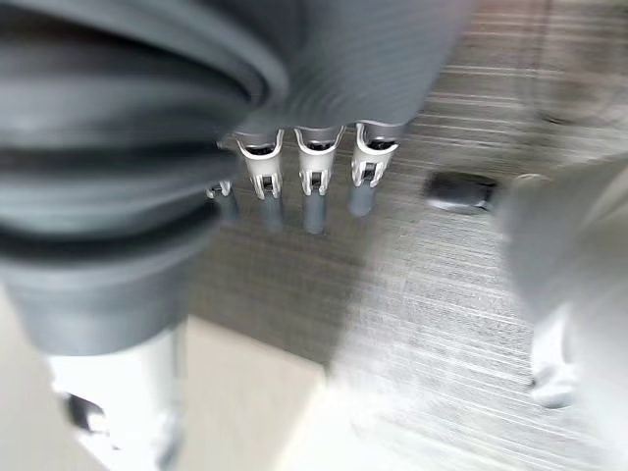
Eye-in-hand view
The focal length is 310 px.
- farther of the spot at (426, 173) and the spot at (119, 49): The spot at (426, 173).
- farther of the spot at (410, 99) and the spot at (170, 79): The spot at (410, 99).
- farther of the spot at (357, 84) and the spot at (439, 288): The spot at (439, 288).
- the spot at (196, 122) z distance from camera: 6 cm.
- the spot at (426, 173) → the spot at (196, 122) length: 56 cm.
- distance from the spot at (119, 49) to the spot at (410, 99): 9 cm.
